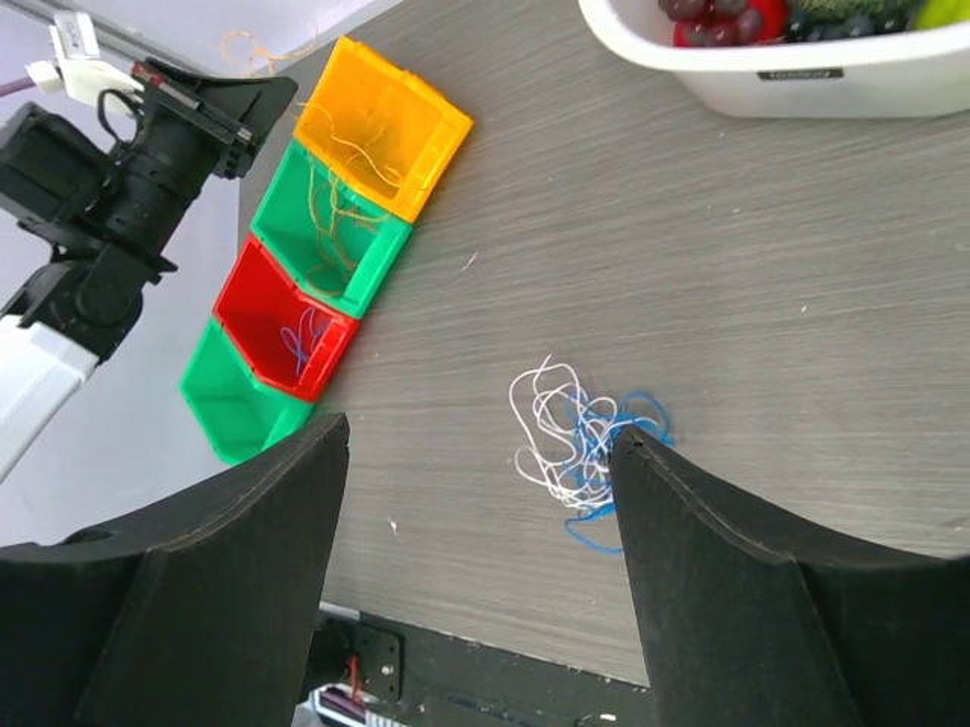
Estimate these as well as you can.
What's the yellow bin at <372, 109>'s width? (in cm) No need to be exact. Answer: I'd estimate 12 centimeters.
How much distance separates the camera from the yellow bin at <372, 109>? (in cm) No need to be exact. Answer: Roughly 69 centimeters from the viewpoint.
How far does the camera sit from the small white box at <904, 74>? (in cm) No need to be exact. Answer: Around 32 centimeters.
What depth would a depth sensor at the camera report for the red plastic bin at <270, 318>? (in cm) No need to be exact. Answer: It's roughly 77 centimeters from the lens.
